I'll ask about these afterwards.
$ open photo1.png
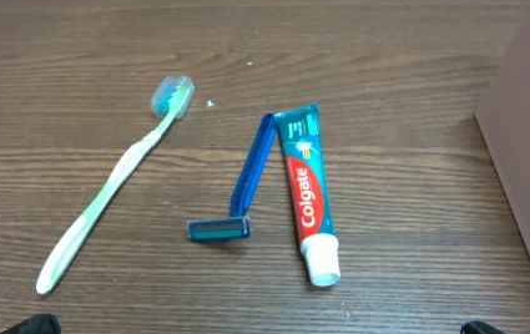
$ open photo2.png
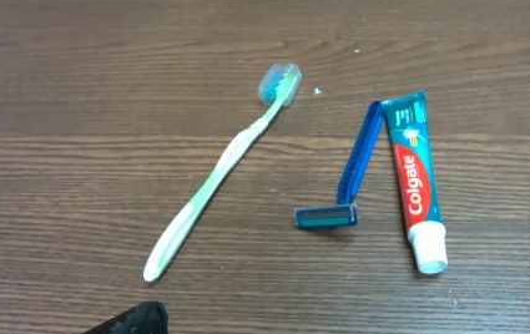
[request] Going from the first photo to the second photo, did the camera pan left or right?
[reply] left
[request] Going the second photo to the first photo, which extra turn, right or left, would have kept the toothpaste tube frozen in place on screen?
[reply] left
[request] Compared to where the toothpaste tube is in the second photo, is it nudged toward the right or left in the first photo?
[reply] left
